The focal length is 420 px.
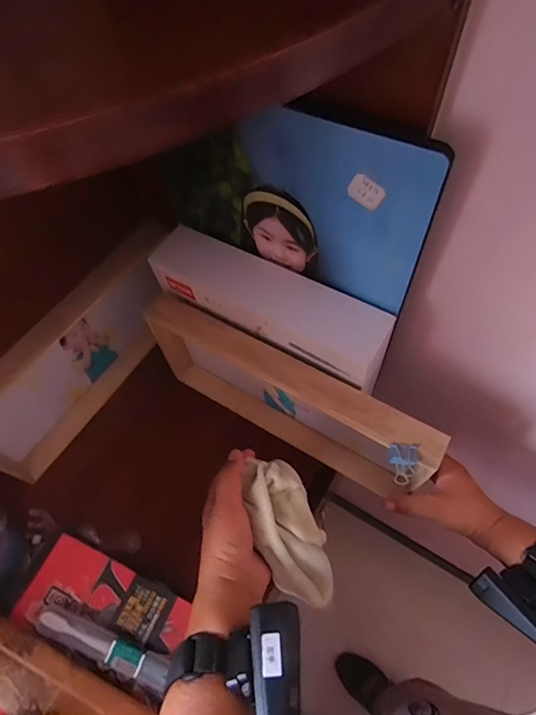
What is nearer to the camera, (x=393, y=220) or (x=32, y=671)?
(x=393, y=220)

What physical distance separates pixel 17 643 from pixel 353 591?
100.9 cm

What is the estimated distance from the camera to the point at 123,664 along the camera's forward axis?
0.426 meters

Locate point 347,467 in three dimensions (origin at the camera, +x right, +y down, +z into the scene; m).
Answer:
(0.108, 0.150, 0.570)

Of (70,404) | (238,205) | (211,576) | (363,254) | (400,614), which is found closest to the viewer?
(211,576)

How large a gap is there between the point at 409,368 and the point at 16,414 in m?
0.545

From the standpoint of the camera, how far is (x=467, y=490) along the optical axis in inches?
17.89

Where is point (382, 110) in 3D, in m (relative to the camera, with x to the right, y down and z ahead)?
(0.084, -0.182, 0.308)

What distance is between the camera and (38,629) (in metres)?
0.429

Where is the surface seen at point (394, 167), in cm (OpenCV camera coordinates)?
(9.1, -13.7, 30.3)

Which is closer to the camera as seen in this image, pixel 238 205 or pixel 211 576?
pixel 211 576

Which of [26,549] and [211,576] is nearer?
[211,576]

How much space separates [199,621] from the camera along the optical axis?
0.318 metres

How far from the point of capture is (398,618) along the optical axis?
3.877ft

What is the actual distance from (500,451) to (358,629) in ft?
2.707

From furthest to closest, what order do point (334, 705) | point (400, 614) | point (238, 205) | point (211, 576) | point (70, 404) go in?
1. point (400, 614)
2. point (334, 705)
3. point (70, 404)
4. point (238, 205)
5. point (211, 576)

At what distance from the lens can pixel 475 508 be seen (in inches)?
17.48

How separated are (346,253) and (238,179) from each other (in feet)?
0.416

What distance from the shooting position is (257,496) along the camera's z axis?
0.379 meters

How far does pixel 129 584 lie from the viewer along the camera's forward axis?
47.4cm

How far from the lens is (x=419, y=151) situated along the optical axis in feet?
0.924

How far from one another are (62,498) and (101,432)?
10.2cm

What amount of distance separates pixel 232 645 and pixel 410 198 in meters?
0.349
